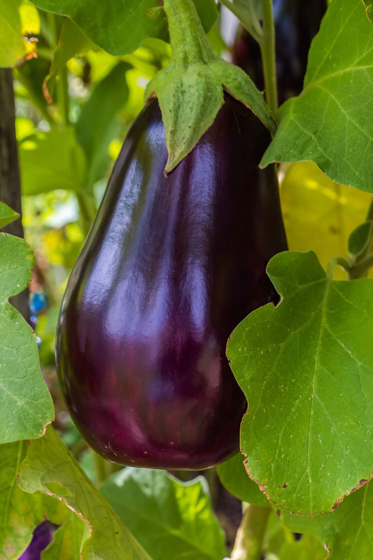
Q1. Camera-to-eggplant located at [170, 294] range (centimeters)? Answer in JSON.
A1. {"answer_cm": 37.4}

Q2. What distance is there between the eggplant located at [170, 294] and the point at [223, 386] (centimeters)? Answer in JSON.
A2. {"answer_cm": 4.9}

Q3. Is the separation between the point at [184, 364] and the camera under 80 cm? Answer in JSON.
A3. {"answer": true}

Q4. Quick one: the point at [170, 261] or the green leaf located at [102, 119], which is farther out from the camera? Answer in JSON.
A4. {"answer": "green leaf located at [102, 119]"}

